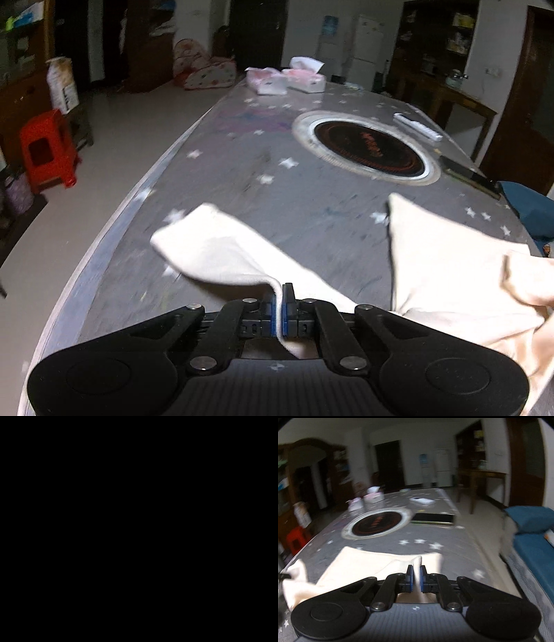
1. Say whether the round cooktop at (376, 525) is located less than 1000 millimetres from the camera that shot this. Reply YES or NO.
YES
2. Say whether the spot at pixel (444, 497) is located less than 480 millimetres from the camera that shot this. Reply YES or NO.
NO
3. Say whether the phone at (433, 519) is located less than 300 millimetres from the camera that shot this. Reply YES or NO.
NO
